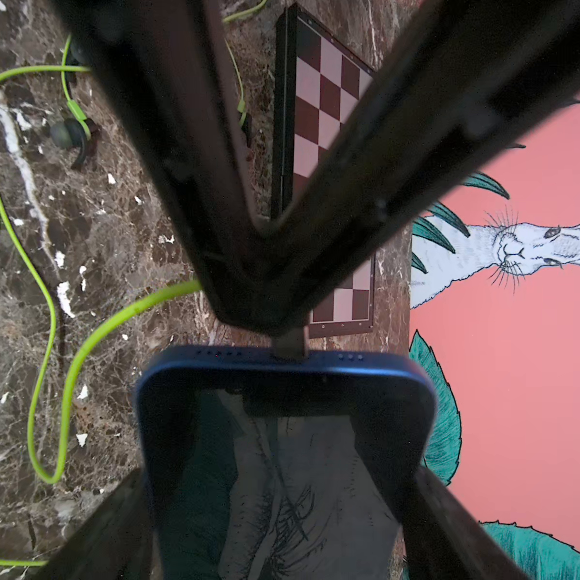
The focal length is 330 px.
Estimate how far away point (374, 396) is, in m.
0.071
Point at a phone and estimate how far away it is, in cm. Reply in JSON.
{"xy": [322, 412], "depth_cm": 7.4}
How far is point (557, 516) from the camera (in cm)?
41.6
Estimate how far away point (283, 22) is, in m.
0.294
